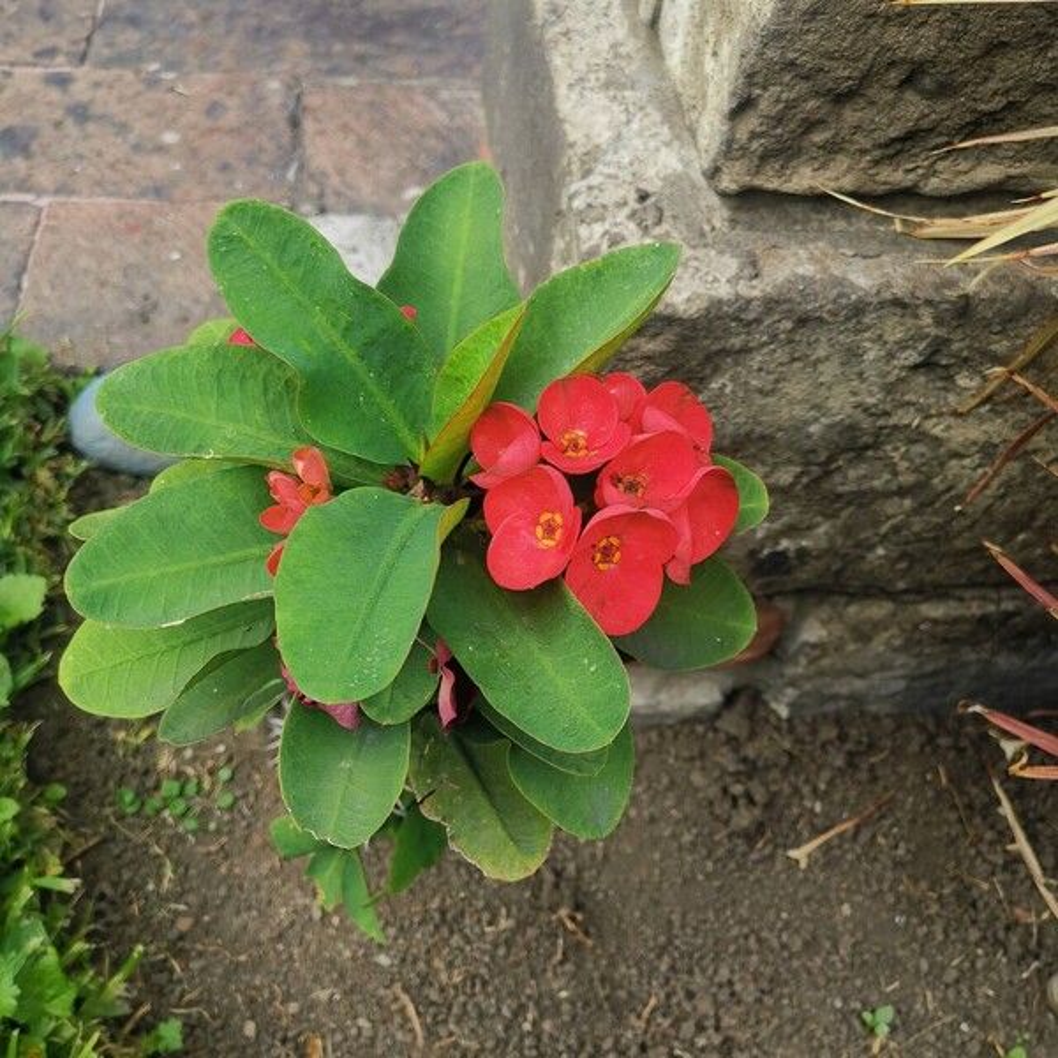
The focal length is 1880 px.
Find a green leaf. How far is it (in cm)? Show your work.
Pixel: (216, 408)
Endpoints: (106, 383), (381, 468)
Size in pixels = √((381 − 106)² + (468 − 383)²) = 288 px
Real size ≈ 12.6 cm
Depth = focal length × real size ÷ size in pixels = 1880 × 12.6 ÷ 288 = 82.2 cm
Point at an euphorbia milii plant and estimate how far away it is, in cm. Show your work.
Pixel: (415, 538)
Endpoints: (378, 935), (441, 178)
Size in pixels = √((441 − 378)² + (935 − 178)²) = 760 px
Real size ≈ 32.7 cm
Depth = focal length × real size ÷ size in pixels = 1880 × 32.7 ÷ 760 = 80.9 cm
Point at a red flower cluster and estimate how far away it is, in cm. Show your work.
Pixel: (626, 492)
Endpoints: (475, 475), (736, 510)
Size in pixels = √((736 − 475)² + (510 − 475)²) = 263 px
Real size ≈ 10.8 cm
Depth = focal length × real size ÷ size in pixels = 1880 × 10.8 ÷ 263 = 77.2 cm
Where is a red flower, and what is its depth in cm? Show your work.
Pixel: (295, 496)
Endpoints: (265, 565), (316, 448)
Size in pixels = √((316 − 265)² + (565 − 448)²) = 128 px
Real size ≈ 5.4 cm
Depth = focal length × real size ÷ size in pixels = 1880 × 5.4 ÷ 128 = 79.3 cm
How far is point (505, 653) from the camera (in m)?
0.80
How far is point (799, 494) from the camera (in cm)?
107.0
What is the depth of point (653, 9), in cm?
107.6
